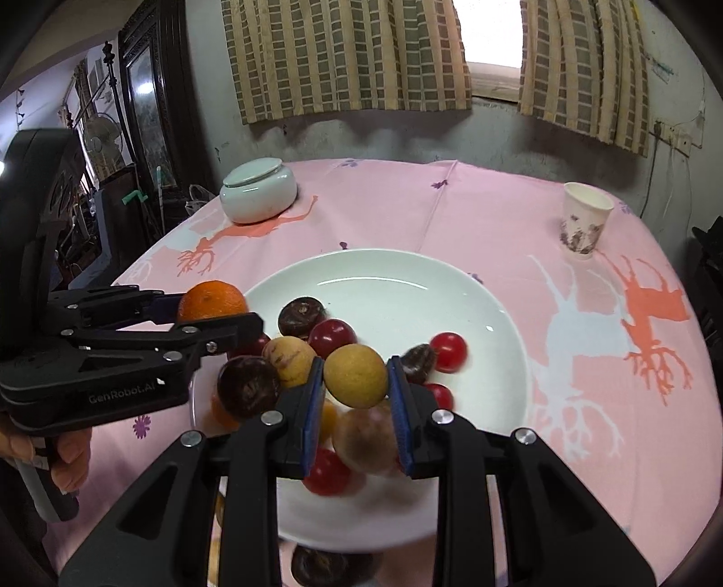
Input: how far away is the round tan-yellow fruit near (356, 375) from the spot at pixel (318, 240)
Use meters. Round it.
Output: I'd say 0.28 meters.
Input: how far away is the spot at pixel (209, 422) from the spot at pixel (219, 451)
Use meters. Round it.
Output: I'd say 0.13 meters.
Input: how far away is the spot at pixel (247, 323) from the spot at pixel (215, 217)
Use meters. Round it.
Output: I'd say 0.44 meters.
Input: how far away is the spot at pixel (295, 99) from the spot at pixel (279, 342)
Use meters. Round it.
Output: I'd say 1.05 meters.
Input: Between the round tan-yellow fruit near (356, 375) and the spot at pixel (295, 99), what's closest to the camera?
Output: The round tan-yellow fruit near (356, 375) is in front.
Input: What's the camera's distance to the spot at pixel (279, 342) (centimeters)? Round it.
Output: 18 centimeters.
